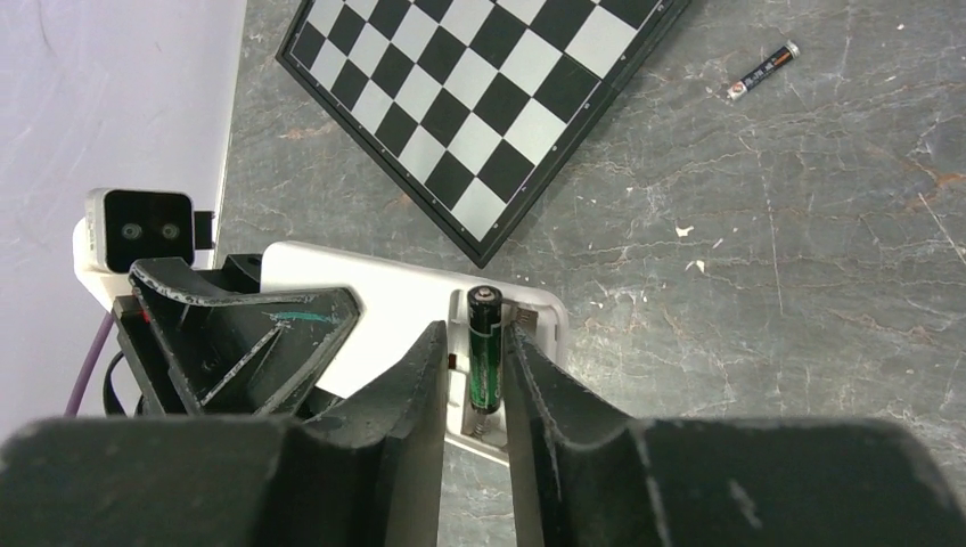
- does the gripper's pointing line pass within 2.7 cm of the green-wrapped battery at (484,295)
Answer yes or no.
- Yes
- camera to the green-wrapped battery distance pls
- Around 14.4 cm.
